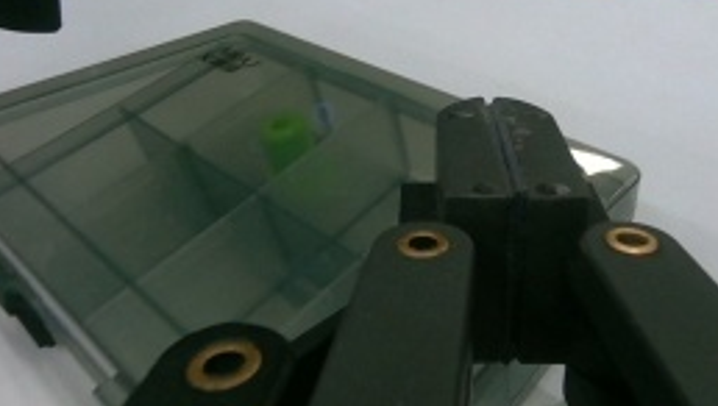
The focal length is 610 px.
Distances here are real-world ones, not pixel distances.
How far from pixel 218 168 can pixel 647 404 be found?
0.611 feet

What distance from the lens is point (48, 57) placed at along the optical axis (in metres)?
0.409

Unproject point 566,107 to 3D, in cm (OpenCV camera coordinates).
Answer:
(9.5, -4.4, 26.5)

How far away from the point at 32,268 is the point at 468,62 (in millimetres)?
211

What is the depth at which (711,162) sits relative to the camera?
0.222 metres

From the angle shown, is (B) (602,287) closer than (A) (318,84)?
Yes

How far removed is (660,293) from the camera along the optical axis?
0.059 meters

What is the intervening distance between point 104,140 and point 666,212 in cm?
21.3

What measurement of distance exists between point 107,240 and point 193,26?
238 millimetres

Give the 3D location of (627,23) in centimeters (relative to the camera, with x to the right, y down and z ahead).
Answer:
(14.4, -9.7, 30.4)

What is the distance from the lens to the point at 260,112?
24.1 centimetres

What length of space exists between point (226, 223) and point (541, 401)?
0.357 ft

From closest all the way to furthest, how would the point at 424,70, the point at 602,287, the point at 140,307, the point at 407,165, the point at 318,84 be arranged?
the point at 602,287
the point at 140,307
the point at 407,165
the point at 318,84
the point at 424,70

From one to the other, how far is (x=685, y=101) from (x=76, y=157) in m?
0.249

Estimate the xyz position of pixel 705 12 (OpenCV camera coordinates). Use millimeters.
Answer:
(186, -102, 296)

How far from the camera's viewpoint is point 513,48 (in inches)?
12.16

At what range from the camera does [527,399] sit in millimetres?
141

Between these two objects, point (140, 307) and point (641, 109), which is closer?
point (140, 307)

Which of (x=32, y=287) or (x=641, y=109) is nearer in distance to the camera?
(x=32, y=287)

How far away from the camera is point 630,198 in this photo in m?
0.164

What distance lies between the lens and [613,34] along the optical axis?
29.8 cm

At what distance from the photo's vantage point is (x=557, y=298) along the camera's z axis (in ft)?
0.259

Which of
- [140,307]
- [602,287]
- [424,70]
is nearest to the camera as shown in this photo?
[602,287]
